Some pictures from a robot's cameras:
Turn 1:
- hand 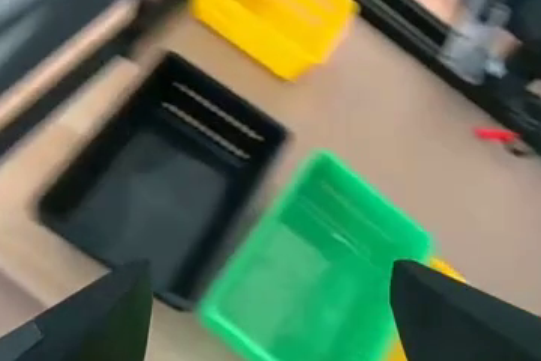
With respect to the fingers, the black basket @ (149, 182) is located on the left.
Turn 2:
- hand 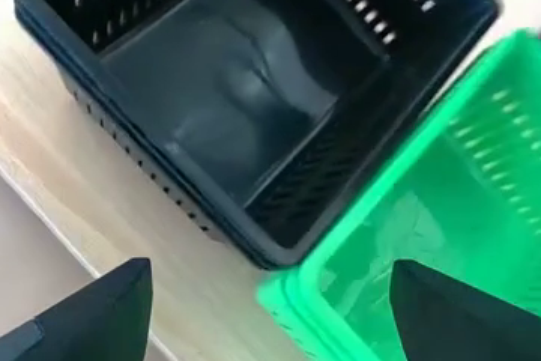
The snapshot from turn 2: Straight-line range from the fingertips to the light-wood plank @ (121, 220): 9.8 centimetres.
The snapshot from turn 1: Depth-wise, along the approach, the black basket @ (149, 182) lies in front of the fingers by 26.5 centimetres.
